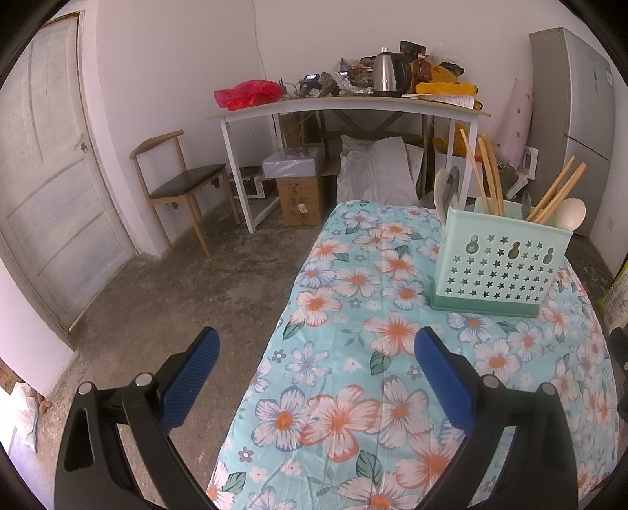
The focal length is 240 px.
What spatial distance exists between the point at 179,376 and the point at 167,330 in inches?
40.19

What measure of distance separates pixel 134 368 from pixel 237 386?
493mm

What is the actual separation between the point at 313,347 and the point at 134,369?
3.059 ft

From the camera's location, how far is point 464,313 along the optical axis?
265 mm

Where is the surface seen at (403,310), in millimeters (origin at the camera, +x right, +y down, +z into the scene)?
(112, 59, 284)

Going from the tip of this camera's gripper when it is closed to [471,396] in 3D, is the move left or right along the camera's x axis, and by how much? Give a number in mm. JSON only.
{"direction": "right", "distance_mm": 51}

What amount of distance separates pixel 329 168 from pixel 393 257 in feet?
3.297

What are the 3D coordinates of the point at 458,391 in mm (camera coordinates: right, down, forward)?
(50, 44, 64)

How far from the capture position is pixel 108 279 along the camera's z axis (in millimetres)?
1146

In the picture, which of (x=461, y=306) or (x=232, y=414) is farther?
(x=232, y=414)

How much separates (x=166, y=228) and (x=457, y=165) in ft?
6.433

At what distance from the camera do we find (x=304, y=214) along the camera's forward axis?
1.327 metres

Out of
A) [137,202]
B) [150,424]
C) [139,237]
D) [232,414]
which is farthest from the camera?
[139,237]

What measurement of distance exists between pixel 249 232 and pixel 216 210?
0.503 m

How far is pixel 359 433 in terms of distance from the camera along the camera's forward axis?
0.175 m

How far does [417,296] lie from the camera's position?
304 millimetres

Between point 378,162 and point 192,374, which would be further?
point 378,162

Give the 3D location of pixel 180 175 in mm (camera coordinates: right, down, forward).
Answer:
(-803, -527, 1218)

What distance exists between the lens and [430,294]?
30.1cm

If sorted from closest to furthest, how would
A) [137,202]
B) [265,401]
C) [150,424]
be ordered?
1. [150,424]
2. [265,401]
3. [137,202]

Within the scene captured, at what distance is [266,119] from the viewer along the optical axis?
195.7cm

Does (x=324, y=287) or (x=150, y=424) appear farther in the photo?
(x=324, y=287)

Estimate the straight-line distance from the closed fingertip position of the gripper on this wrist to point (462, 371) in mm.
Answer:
82

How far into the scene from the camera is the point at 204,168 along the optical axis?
1.230m

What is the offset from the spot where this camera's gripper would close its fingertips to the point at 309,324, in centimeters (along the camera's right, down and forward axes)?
(-0.6, 3.7, 14.7)

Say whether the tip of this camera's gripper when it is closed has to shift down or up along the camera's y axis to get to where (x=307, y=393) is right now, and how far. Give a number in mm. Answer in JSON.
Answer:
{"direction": "down", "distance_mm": 95}

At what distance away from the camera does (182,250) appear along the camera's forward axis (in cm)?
131.6
